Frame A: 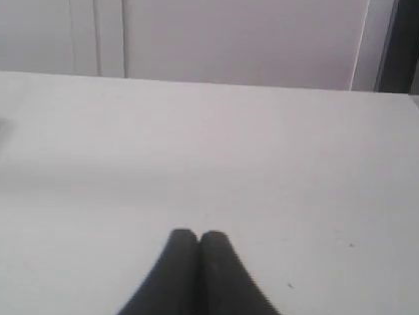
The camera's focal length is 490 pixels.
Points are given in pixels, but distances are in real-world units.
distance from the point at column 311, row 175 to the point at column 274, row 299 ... 180 mm
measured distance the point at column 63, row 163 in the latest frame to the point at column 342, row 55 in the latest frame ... 832 mm
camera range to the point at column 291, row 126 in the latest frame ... 615 mm
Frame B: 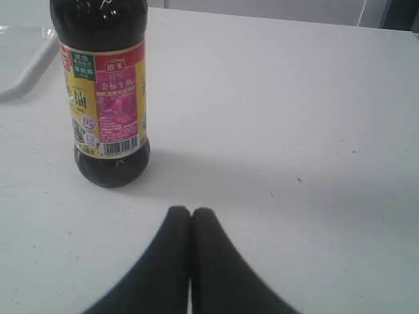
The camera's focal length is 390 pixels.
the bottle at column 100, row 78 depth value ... 260 mm
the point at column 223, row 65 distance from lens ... 531 mm
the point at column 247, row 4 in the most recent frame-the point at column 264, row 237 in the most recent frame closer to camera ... The point at column 264, row 237 in the most recent frame
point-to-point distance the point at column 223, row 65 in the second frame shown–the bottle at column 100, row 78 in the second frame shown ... 295 mm
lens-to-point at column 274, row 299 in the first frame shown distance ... 370 mm
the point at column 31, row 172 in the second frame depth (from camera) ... 351 mm
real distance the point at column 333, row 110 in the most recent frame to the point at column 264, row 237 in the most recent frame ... 211 mm
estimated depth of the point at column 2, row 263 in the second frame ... 280 mm
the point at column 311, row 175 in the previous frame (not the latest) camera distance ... 517 mm
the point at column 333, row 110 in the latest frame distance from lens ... 461 mm
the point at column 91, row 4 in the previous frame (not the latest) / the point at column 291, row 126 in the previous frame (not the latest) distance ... 669 mm
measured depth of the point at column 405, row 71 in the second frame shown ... 549 mm
